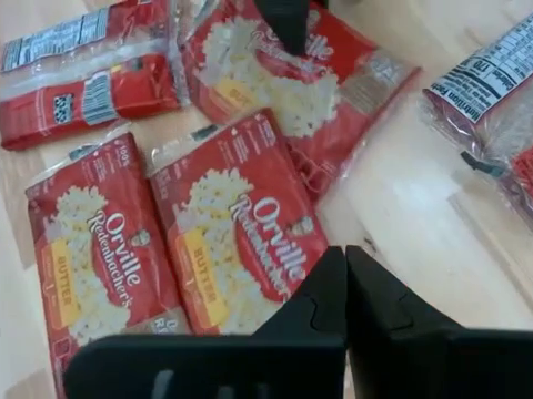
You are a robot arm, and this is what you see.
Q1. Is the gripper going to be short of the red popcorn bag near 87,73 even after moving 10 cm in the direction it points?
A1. Yes.

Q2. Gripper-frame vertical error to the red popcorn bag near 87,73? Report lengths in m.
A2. Up: 0.051 m.

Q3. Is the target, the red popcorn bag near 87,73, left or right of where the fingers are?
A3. Left.

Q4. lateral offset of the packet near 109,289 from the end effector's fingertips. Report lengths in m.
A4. Left: 0.135 m.

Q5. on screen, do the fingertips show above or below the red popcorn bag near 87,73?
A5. Below.

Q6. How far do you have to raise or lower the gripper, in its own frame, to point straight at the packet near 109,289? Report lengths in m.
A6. Down: 0.077 m.

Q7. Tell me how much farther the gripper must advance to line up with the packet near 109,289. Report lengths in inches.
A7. Roughly 3.8 in.

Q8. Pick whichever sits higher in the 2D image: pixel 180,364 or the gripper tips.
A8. The gripper tips.

